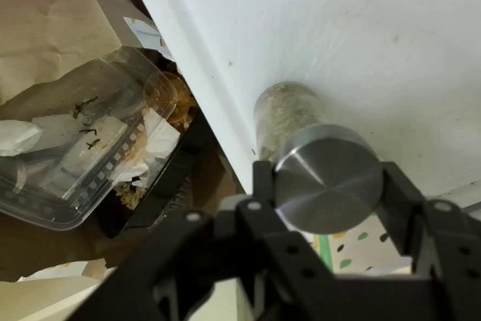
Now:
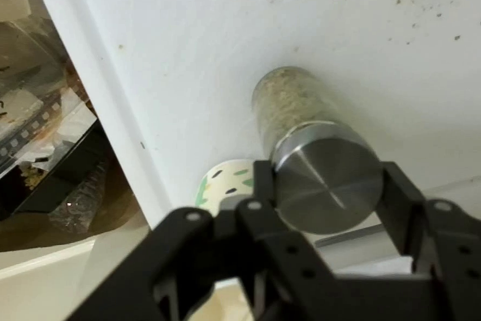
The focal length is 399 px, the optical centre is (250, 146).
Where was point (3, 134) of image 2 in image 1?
[98, 159]
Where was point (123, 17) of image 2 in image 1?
[231, 36]
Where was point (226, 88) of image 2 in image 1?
[329, 87]
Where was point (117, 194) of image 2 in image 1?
[202, 202]
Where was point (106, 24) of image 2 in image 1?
[216, 45]
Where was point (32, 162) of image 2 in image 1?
[130, 181]
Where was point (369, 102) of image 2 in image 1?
[471, 78]
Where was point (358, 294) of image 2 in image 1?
on the gripper
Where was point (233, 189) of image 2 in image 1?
hidden
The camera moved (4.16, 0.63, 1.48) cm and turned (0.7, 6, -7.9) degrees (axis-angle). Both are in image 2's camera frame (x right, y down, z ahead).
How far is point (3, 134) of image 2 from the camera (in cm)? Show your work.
In image 1: (98, 159)
Lens distortion: small
With the camera's turn undone = (98, 159) rotated by (-0.7, -6, 7.9) degrees = (47, 140)
Parallax in x = 47 - 3 = 44 px
Pixels from centre = 47 - 250 = -203 px
Depth = (focal length * move right - pixels from centre * move ahead) / parallax = (399 * 4.16 - (-203) * 1.48) / 44 = (1659.84 - (-300.44)) / 44 = 1960.28 / 44 = 44.6 cm
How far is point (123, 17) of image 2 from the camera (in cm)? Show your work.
In image 1: (231, 36)
Lens distortion: small
With the camera's turn undone = (231, 36) rotated by (-0.7, -6, 7.9) degrees = (204, 36)
Parallax in x = 204 - 123 = 81 px
Pixels from centre = 204 - 250 = -46 px
Depth = (focal length * move right - pixels from centre * move ahead) / parallax = (399 * 4.16 - (-46) * 1.48) / 81 = (1659.84 - (-68.08)) / 81 = 1727.92 / 81 = 21.3 cm
